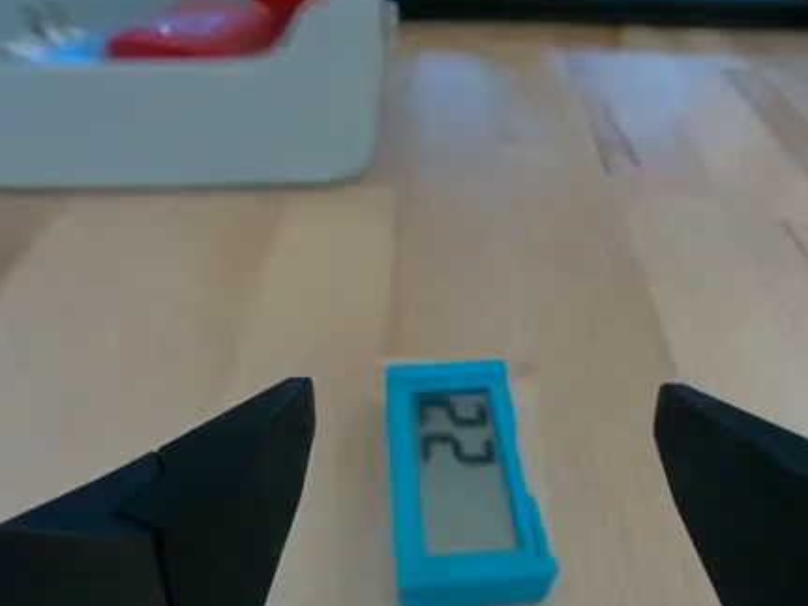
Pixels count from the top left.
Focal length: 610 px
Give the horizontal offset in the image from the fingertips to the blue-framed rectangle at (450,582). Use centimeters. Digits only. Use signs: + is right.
-0.5

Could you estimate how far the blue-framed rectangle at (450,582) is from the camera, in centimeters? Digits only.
13.0

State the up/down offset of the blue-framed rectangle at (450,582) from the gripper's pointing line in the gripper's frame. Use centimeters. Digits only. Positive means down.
4.6

